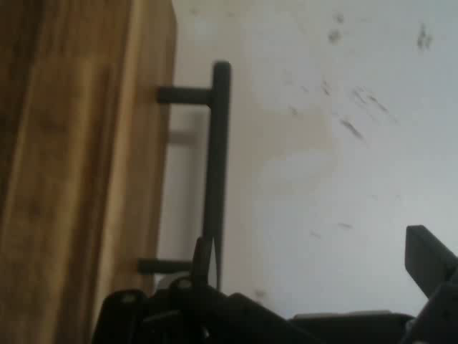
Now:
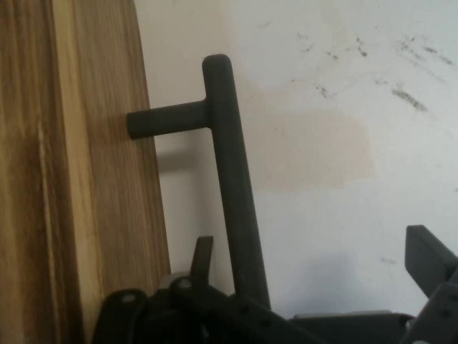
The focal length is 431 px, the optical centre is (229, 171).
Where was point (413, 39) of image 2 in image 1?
[362, 90]
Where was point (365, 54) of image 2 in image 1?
[327, 93]
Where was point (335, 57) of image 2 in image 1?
[307, 91]
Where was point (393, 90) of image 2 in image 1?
[341, 120]
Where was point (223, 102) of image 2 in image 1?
[221, 91]
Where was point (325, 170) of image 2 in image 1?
[284, 164]
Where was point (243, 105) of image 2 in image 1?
[237, 109]
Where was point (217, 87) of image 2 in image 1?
[220, 82]
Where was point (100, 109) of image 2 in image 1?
[146, 73]
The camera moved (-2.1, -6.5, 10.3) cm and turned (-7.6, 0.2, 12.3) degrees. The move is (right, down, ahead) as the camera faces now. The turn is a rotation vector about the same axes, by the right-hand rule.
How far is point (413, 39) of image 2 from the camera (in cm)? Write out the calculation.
Match in image 1: (362, 90)
Lens distortion: small
Without the rotation = (362, 90) rotated by (7.6, -0.2, -12.3) degrees = (338, 2)
Parallax in x = 338 - 413 = -75 px
Pixels from centre = 338 - 229 = 109 px
Depth = (focal length * move right - pixels from centre * move ahead) / parallax = (431 * (-2.1) - 109 * 10.3) / (-75) = (-905.1 - 1122.7) / (-75) = -2027.8 / (-75) = 27.0 cm
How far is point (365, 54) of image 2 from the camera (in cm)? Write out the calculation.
Match in image 1: (327, 93)
Lens distortion: small
Without the rotation = (327, 93) rotated by (7.6, -0.2, -12.3) degrees = (303, 13)
Parallax in x = 303 - 365 = -62 px
Pixels from centre = 303 - 229 = 74 px
Depth = (focal length * move right - pixels from centre * move ahead) / parallax = (431 * (-2.1) - 74 * 10.3) / (-62) = (-905.1 - 762.2) / (-62) = -1667.3 / (-62) = 26.9 cm
